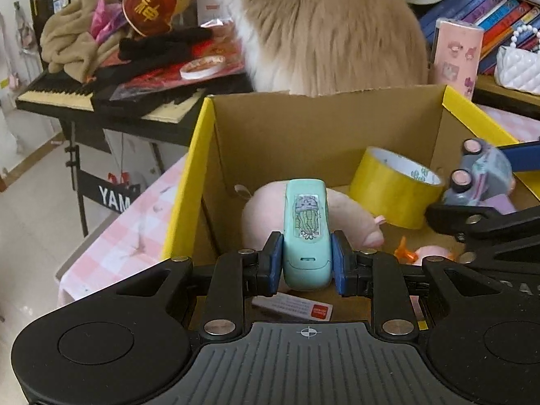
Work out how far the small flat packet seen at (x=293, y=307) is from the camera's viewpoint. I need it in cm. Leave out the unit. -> 18.5
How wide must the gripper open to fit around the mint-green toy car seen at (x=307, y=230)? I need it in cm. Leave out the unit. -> 2.3
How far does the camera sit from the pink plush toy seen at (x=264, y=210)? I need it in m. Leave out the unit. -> 0.207
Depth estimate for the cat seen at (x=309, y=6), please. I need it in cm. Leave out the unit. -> 33.6
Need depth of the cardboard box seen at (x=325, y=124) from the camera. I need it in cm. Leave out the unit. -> 28.0
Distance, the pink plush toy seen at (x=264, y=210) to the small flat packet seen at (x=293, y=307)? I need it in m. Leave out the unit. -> 0.070
